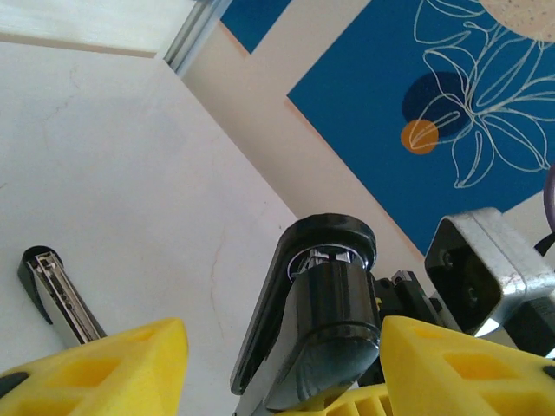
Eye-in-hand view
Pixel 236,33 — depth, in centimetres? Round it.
Its depth is about 68 centimetres.
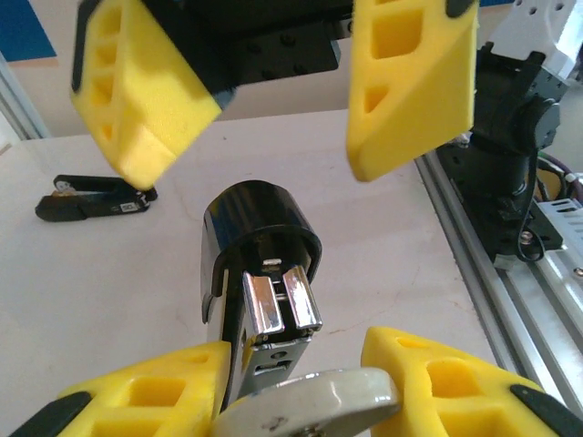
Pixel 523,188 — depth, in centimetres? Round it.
Its depth is about 38 centimetres.
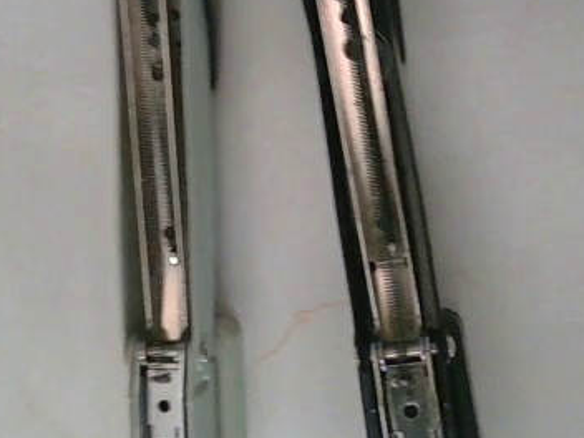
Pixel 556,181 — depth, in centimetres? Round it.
Its depth is about 18 centimetres.
